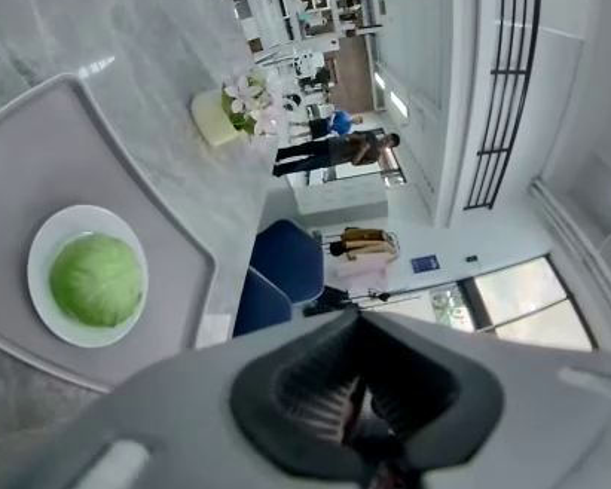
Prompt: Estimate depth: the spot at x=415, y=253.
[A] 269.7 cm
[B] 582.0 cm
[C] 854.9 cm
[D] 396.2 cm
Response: D

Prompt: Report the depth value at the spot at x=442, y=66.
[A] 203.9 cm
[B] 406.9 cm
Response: A

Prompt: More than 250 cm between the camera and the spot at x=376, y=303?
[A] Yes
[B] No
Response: A

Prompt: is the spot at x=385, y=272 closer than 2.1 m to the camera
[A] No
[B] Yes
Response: A

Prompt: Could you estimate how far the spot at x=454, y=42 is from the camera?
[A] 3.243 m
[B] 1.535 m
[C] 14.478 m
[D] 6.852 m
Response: B

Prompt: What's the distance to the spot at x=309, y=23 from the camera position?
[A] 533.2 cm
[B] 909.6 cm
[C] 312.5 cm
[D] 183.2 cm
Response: D

